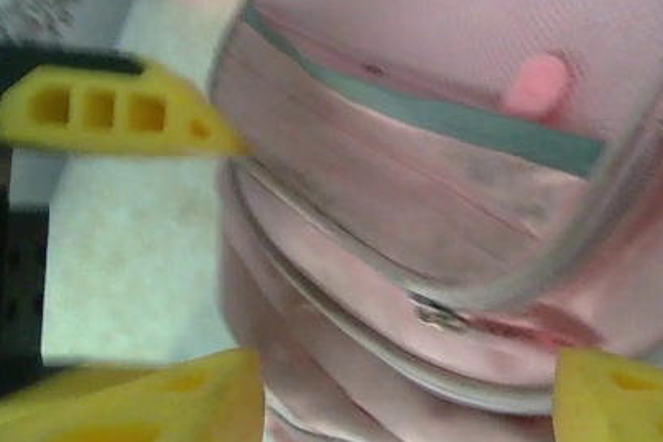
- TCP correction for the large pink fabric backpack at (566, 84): Right: 4.1 centimeters, up: 1.2 centimeters.
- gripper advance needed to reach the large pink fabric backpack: 8.7 centimeters.
